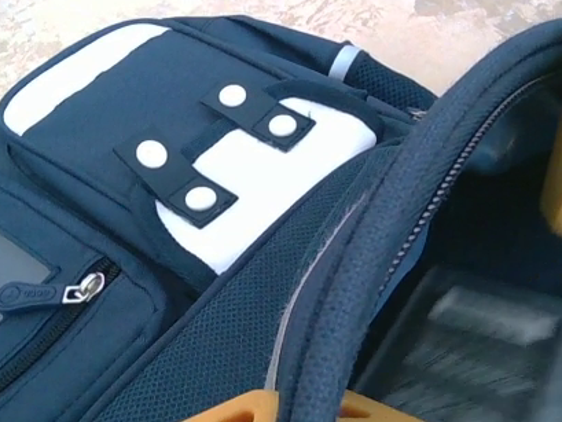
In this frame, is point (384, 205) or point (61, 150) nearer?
point (384, 205)

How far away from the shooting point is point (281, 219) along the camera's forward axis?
8.96 inches

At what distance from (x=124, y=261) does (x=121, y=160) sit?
0.187 ft

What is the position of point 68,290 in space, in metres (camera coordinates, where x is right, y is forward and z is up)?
(-0.088, 0.220, -0.033)

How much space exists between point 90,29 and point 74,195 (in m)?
0.23

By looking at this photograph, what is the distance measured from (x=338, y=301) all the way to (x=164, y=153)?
8.25 inches

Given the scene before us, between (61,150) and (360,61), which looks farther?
(360,61)

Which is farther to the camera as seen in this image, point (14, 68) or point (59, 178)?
point (14, 68)

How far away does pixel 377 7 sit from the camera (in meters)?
0.48

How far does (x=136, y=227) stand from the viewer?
240 millimetres

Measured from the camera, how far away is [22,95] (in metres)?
0.29

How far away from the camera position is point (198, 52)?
0.31m

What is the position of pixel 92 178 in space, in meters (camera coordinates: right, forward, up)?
(-0.090, 0.258, 0.016)

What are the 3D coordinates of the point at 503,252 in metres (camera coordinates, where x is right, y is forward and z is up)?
(0.083, 0.199, -0.015)

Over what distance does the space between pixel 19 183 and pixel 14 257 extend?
0.04 m

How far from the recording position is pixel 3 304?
219mm

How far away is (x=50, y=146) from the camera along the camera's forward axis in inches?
10.62

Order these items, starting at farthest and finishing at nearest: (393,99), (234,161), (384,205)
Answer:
1. (393,99)
2. (234,161)
3. (384,205)

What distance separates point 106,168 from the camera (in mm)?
261

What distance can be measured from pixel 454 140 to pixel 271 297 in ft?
0.44

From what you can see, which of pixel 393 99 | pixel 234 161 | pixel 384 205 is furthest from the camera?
pixel 393 99

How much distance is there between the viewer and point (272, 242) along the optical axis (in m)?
0.22
